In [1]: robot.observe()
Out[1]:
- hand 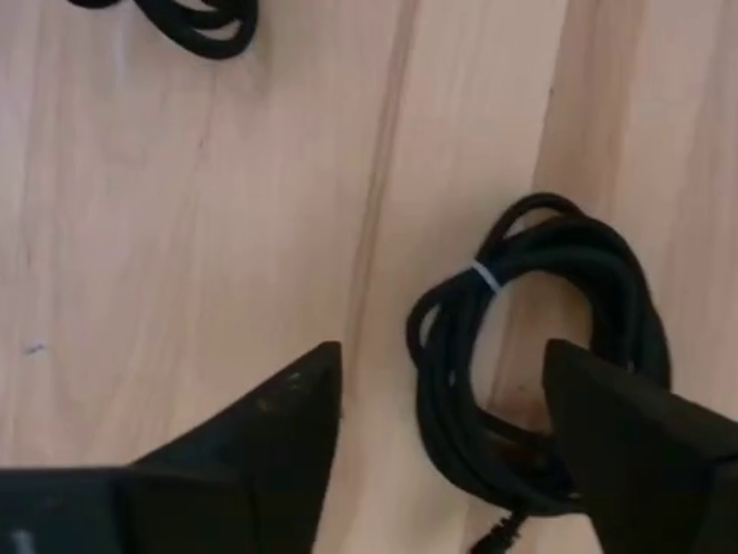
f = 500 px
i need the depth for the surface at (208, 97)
It's 137 mm away.
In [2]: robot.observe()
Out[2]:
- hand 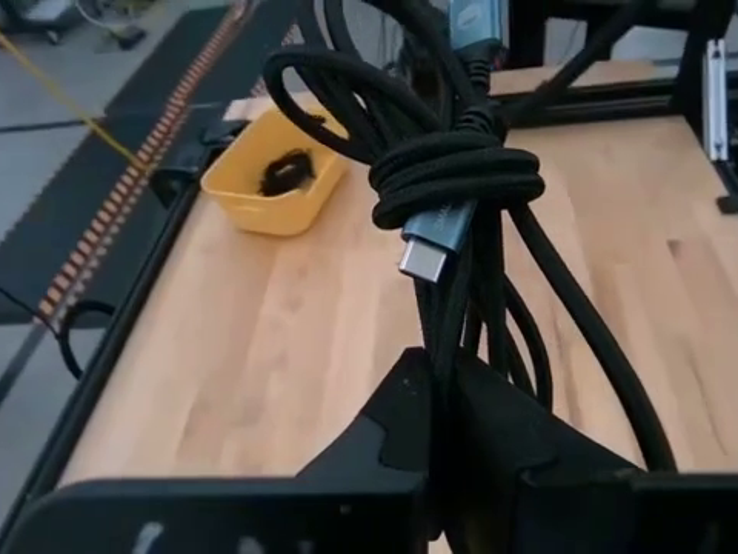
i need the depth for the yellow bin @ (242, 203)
It's 632 mm away.
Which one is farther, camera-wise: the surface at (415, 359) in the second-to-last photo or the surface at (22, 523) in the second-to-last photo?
The more distant is the surface at (415, 359) in the second-to-last photo.
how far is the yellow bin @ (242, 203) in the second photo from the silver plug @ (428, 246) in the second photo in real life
My estimate is 569 mm.
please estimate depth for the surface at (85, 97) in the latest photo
3048 mm from the camera.
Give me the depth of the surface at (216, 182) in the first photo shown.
140 mm from the camera.
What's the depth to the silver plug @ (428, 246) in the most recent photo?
It's roughly 96 mm from the lens.
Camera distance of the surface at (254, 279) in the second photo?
Close to 627 mm.
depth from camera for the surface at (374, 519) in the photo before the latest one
Roughly 151 mm.
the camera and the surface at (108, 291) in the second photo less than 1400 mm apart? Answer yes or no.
no
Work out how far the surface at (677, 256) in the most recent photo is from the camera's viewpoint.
Its depth is about 525 mm.
